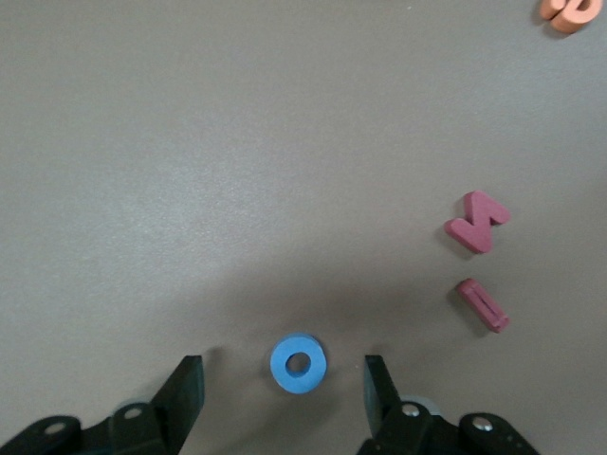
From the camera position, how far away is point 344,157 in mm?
176

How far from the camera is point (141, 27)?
0.172m

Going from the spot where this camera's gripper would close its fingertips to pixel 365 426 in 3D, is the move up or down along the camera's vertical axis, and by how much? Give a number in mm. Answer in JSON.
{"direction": "down", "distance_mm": 29}

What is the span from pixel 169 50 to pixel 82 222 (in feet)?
0.295

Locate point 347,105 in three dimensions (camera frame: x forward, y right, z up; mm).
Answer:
(178, 20, 61)

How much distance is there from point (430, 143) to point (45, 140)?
0.181m

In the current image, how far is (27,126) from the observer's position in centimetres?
16.7

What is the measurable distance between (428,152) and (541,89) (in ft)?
0.225

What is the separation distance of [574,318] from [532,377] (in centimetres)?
3.6

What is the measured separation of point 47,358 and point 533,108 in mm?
260

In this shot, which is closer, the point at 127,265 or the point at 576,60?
the point at 127,265

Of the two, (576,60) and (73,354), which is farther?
(576,60)

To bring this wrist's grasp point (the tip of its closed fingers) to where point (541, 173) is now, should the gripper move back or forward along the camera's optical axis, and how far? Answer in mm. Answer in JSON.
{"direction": "forward", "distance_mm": 19}

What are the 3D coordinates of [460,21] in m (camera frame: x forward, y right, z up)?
(0.184, 0.078, 0.106)

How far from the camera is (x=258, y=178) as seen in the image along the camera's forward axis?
17.3 centimetres

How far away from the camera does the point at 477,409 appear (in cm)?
17.5

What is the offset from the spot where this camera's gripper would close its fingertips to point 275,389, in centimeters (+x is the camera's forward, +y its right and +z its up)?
(0.5, -0.4, -1.0)

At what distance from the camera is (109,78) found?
17.0 centimetres

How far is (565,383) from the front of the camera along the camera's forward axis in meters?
0.179

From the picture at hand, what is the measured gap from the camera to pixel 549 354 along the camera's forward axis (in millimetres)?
179

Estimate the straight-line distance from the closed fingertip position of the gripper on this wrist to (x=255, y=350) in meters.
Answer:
0.016

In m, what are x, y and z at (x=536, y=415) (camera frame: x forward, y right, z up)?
(0.177, 0.112, -0.089)

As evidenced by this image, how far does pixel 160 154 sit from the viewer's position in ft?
0.559

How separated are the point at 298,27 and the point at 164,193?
103 mm
